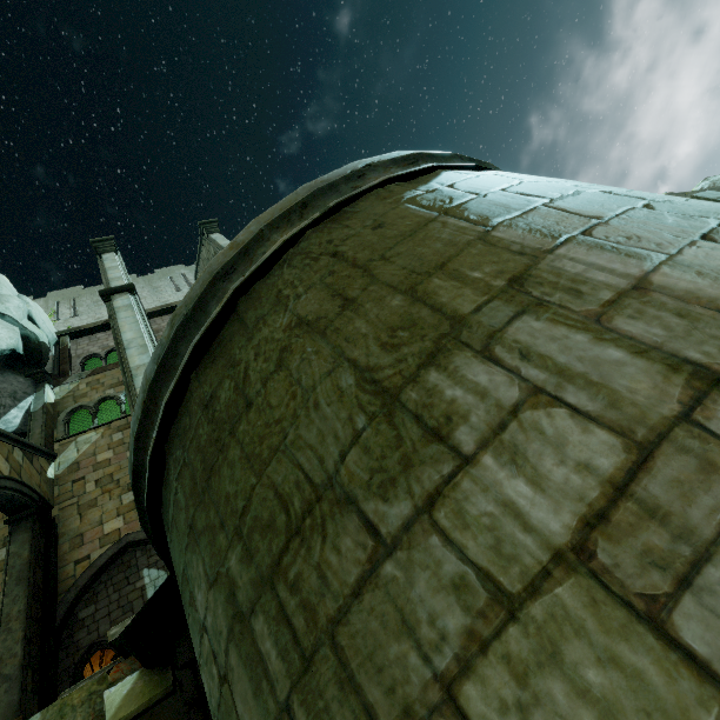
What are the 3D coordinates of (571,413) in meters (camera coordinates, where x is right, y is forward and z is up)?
(0.68, 1.21, -0.17)

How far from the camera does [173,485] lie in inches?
105

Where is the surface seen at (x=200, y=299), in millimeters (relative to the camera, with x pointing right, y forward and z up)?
(-1153, 2724, 442)

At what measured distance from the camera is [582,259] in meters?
1.62

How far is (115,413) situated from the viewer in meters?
18.5

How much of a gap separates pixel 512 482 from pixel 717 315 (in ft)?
2.91

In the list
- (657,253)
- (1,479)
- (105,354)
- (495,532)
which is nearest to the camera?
(495,532)

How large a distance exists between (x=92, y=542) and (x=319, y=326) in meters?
12.4

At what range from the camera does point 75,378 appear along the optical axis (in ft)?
55.5

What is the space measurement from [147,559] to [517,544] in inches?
473

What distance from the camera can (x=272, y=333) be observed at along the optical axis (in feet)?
7.30

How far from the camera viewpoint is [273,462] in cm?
183

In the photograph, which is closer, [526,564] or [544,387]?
[526,564]

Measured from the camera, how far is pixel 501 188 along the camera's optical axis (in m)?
2.45

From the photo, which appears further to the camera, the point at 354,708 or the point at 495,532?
the point at 354,708

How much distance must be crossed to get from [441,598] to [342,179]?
9.10ft

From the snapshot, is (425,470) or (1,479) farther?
(1,479)

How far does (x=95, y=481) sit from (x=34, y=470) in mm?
1642

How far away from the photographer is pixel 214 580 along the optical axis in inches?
78.2

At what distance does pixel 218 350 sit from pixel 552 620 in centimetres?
230

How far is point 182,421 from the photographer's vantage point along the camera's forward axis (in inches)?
105

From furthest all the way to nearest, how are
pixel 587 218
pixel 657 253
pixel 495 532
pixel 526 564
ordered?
pixel 587 218, pixel 657 253, pixel 495 532, pixel 526 564

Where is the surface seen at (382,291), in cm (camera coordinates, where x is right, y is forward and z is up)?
(12, 196, 36)
